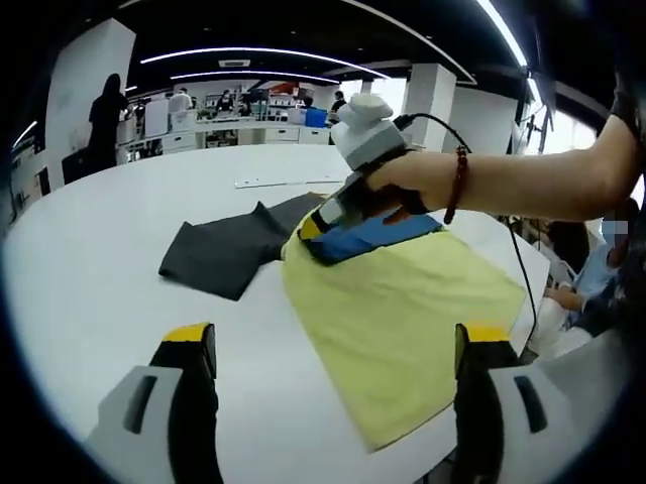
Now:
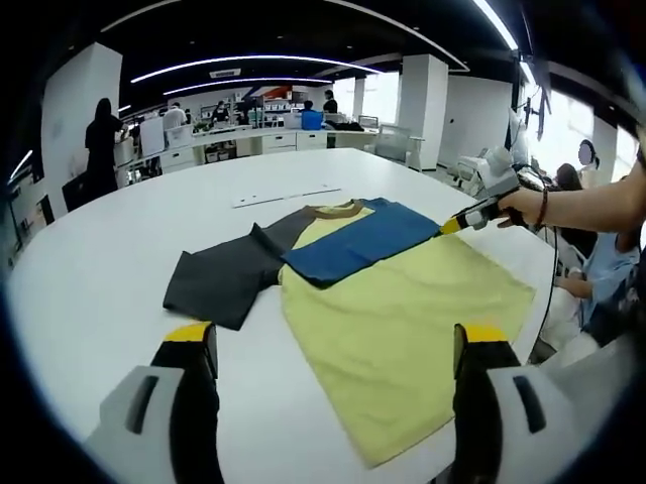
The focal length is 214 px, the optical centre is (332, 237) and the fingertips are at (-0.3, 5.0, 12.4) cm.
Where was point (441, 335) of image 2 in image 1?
[439, 320]
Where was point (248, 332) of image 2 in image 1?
[248, 302]
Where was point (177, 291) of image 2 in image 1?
[174, 259]
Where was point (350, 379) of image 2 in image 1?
[351, 356]
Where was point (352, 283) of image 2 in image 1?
[354, 265]
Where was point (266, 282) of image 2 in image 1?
[269, 257]
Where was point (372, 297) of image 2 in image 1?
[374, 279]
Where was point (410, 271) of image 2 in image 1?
[410, 260]
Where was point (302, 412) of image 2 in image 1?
[301, 389]
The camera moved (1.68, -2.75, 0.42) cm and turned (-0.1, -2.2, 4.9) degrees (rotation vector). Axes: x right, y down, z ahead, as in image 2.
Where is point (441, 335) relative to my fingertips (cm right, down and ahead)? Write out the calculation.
Same point in image 1: (439, 320)
Lens distortion: too large to triangulate
Estimated depth ≈ 20.6 cm
Right of the camera ≈ 12.7 cm
Down from the camera ≈ 11.4 cm
From the fingertips = (right, down, depth) - fingertips = (12.7, 11.4, 20.6) - (-0.3, 5.0, 12.4) = (13.0, 6.4, 8.2) cm
Between the fingers? no
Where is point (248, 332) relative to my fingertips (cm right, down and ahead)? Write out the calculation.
Same point in image 1: (248, 302)
Lens distortion: too large to triangulate
Estimated depth ≈ 20.4 cm
Right of the camera ≈ -9.2 cm
Down from the camera ≈ 10.4 cm
From the fingertips = (right, down, depth) - fingertips = (-9.2, 10.4, 20.4) - (-0.3, 5.0, 12.4) = (-8.9, 5.4, 8.0) cm
Between the fingers? no
